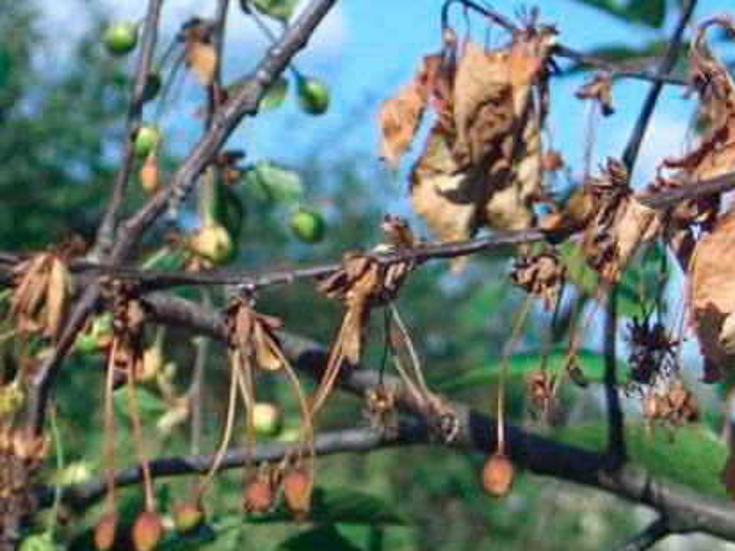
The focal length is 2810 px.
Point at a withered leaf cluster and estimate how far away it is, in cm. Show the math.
Pixel: (474, 134)
Edge pixels: (449, 240), (516, 32)
Apparent size = √((516 − 449)² + (240 − 32)²) = 219 px
True size ≈ 6.5 cm
Depth = focal length × true size / apparent size = 2810 × 6.5 / 219 = 83.4 cm
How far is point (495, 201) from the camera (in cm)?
83.1
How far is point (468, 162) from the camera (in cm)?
82.2
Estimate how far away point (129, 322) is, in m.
0.69
